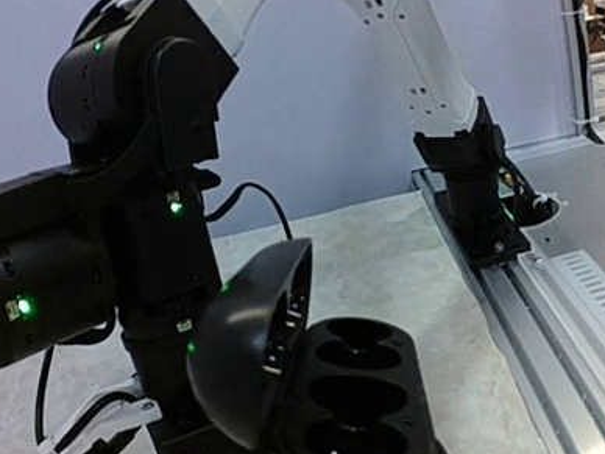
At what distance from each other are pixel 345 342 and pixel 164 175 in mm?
139

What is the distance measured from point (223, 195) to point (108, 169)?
0.62 metres

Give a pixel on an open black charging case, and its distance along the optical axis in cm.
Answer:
(353, 434), 7.7 cm

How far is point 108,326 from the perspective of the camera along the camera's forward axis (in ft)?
0.71

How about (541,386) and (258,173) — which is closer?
(541,386)

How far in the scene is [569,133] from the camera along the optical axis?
76.7cm

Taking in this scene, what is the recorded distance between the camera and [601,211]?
548 millimetres

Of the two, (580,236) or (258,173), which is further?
(258,173)

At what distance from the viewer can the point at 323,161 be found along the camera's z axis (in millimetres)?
799

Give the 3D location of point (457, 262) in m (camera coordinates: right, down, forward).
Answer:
(0.164, 0.039, 0.548)

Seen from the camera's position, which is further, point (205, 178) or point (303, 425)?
point (205, 178)

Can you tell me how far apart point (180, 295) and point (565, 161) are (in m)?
0.65

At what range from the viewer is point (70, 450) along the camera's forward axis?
228 millimetres

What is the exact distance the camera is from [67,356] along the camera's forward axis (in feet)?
1.90

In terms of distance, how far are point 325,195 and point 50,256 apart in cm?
64.6

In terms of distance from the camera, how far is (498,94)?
2.456ft

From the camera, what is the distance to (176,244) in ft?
0.76

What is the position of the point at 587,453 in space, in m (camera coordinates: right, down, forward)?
(0.181, 0.151, 0.291)
